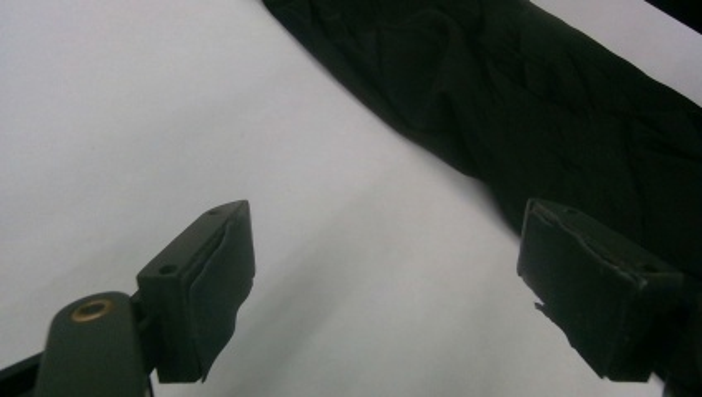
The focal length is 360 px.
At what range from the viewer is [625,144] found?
240mm

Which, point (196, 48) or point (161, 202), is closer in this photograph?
point (161, 202)

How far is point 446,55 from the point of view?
0.237 metres

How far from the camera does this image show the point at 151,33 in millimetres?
194

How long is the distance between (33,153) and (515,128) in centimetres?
24.6

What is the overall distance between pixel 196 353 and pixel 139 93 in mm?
152

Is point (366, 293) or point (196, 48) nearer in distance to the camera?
point (366, 293)

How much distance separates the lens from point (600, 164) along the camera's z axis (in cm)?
22.4

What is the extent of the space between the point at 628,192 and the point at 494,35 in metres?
0.144

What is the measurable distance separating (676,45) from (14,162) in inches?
19.36

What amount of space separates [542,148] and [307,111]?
144 mm

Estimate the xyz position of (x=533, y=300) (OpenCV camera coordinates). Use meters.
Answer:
(0.084, 0.047, 0.165)

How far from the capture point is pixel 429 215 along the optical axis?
176 millimetres

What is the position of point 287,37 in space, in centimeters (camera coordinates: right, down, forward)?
(-3.9, -9.8, 21.7)

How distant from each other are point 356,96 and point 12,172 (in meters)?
0.159

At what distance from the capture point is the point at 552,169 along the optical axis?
0.212 metres

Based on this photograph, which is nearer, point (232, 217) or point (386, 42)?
point (232, 217)

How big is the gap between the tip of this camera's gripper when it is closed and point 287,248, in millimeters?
54

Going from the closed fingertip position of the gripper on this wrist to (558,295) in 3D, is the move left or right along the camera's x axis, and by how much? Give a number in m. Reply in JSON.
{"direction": "right", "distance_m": 0.038}

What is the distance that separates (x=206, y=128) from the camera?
17.2cm

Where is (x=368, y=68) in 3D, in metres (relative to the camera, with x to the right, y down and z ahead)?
(0.010, -0.077, 0.213)

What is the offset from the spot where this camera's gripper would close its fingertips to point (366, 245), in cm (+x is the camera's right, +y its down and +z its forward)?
(-0.3, 1.3, 4.7)

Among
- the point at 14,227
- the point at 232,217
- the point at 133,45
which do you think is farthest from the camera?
the point at 133,45

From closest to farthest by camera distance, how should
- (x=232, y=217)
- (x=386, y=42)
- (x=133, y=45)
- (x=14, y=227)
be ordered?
(x=232, y=217), (x=14, y=227), (x=133, y=45), (x=386, y=42)

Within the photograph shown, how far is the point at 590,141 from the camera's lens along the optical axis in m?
0.234

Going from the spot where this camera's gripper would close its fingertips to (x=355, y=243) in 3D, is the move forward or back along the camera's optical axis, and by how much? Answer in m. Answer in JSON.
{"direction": "forward", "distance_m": 0.046}

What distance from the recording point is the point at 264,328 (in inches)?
5.26
